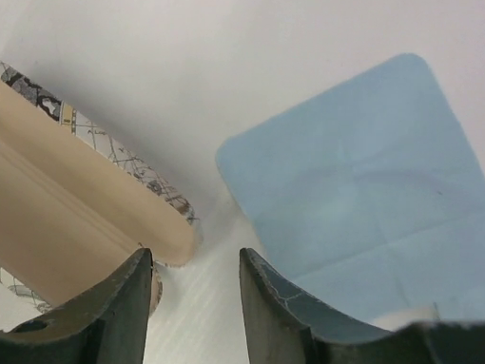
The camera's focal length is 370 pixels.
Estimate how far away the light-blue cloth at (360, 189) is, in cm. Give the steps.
Actual span ≈ 13.5 cm
Opposite edges: (315, 98), (419, 306)
Span in the image = √((419 - 315)² + (306 - 98)²) = 233 px
Distance = focal length × actual span / span in the image = 370 × 13.5 / 233 = 21.4 cm
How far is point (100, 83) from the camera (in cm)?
22.5
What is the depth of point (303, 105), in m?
0.22
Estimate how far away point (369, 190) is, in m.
0.22
